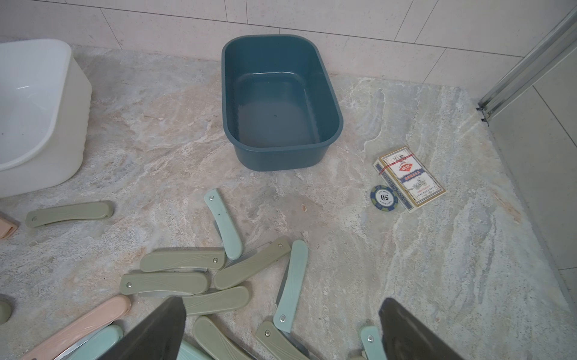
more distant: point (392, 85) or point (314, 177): point (392, 85)
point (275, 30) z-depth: 38.9cm
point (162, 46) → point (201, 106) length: 18.6cm
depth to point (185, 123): 35.6cm
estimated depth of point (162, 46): 43.4cm
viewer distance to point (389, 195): 30.6cm
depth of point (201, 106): 37.6cm
